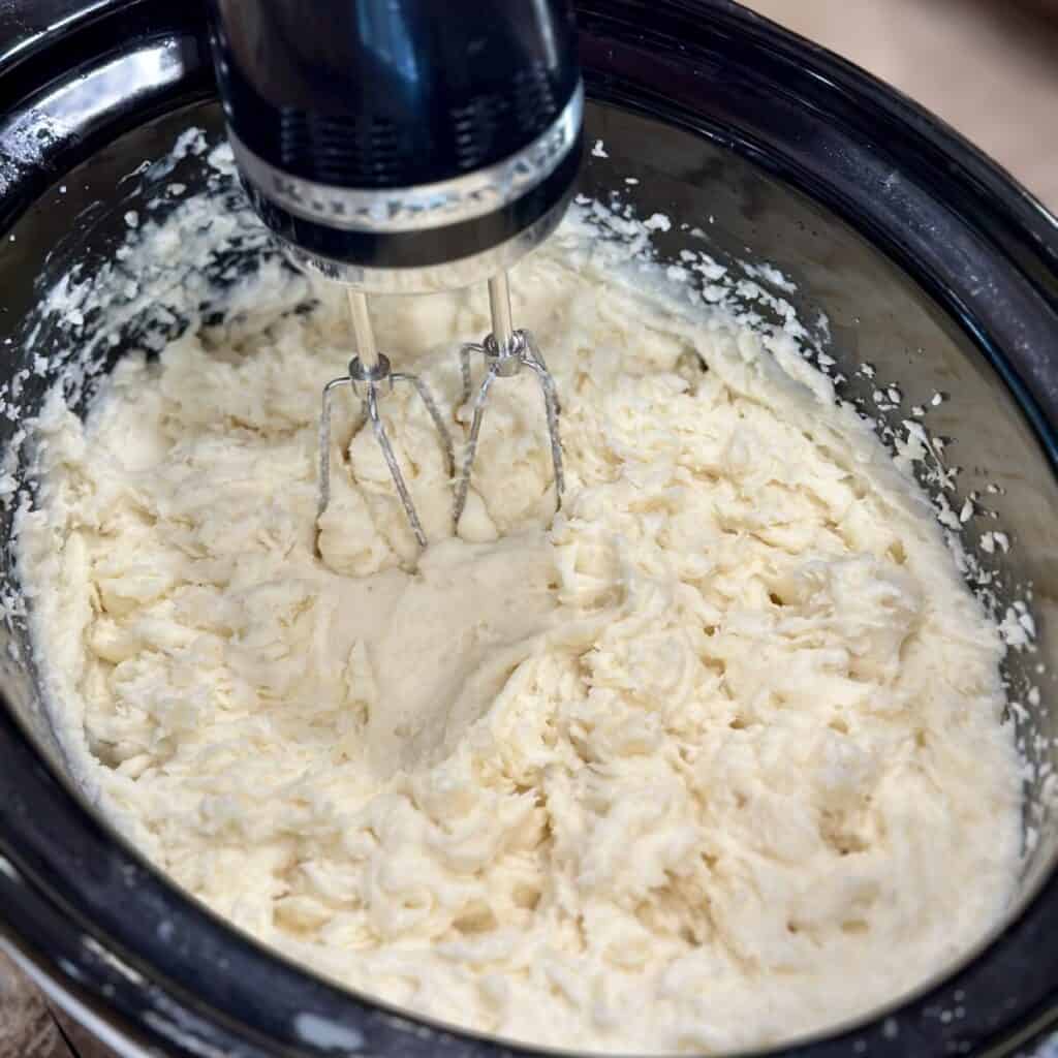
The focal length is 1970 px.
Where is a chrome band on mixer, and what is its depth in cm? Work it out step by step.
Position in the image: (425, 195)
Endpoints: (262, 192), (567, 155)
Apparent span = √((567 − 262)² + (192 − 155)²) = 307 px
Actual span ≈ 8.5 cm
Depth = focal length × actual span / apparent span = 1970 × 8.5 / 307 = 54.5 cm
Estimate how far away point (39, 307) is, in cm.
70.4
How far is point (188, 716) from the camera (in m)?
0.654
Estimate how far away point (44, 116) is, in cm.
68.6
